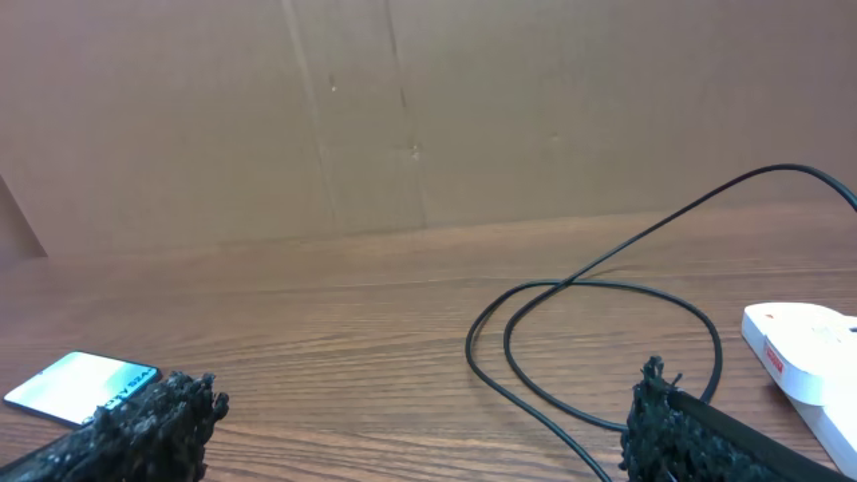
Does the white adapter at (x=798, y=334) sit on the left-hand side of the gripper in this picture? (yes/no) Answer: No
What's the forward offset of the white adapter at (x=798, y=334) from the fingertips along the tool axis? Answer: 157 millimetres
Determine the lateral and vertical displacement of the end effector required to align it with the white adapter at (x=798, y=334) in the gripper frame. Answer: 240 millimetres right, then 100 millimetres down
